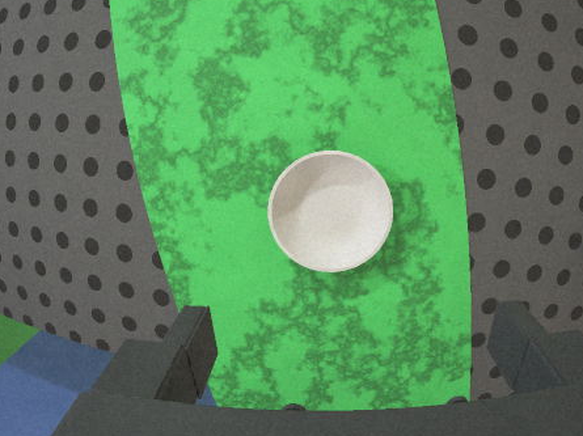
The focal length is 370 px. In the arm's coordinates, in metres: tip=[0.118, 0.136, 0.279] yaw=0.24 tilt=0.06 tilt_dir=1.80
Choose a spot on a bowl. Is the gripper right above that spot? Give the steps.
Bowl: pixel (330, 211)
Where the gripper would land: (338, 206)
Gap right in the image: about -0.007 m
Gap up in the image: about -0.006 m
Image right, in the arm's axes = (cos(yaw), sin(yaw)) = (cos(0.24), sin(0.24)) = (0.971, 0.238)
Image up, in the arm's axes = (-sin(yaw), cos(yaw)) = (-0.238, 0.971)
Move = gap right * image right + gap up * image up = -0.007 * (0.971, 0.238) + (-0.006) * (-0.238, 0.971) = (-0.005, -0.007) m
Target = tip + move = (0.118, 0.136) + (-0.005, -0.007) = (0.113, 0.129) m
Length of the move = sqrt((-0.005)^2 + (-0.007)^2) = 0.009 m
Lined up (within 0.02 m)? 0.009 < 0.02, so yes
